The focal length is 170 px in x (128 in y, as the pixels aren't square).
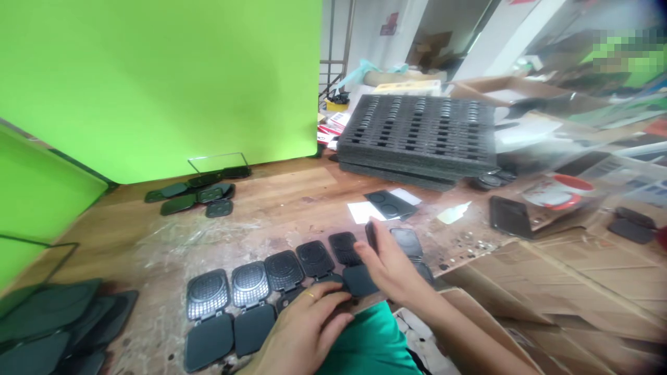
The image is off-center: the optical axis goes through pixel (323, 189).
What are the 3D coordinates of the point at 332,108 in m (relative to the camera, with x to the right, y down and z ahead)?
(0.049, -0.619, 0.953)

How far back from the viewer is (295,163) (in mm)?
608

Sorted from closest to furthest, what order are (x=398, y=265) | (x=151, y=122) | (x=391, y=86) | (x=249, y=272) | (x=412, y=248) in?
1. (x=398, y=265)
2. (x=249, y=272)
3. (x=412, y=248)
4. (x=151, y=122)
5. (x=391, y=86)

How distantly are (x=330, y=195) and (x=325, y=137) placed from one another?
0.428 m

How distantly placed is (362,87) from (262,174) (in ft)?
2.517

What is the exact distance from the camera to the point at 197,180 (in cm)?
50.6

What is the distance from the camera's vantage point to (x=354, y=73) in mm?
779

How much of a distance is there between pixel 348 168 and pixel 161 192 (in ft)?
1.824

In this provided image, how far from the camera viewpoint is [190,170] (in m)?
0.512

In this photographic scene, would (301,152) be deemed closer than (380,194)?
No

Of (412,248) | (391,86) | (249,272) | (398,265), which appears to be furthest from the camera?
(391,86)

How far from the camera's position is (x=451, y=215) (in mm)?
395

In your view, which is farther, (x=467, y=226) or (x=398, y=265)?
(x=467, y=226)

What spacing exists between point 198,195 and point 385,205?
0.510 meters

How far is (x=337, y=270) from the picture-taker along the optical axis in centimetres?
31.5

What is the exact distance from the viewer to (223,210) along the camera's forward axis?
0.423 meters

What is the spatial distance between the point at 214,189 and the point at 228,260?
25.7 centimetres

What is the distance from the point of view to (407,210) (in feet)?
1.469

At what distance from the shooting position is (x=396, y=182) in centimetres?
54.4

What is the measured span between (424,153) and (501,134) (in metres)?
0.343

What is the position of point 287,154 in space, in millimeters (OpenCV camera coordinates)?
(-129, -166, 590)

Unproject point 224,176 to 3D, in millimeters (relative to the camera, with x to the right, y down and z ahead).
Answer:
(-318, -56, 530)

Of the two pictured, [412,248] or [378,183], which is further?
[378,183]
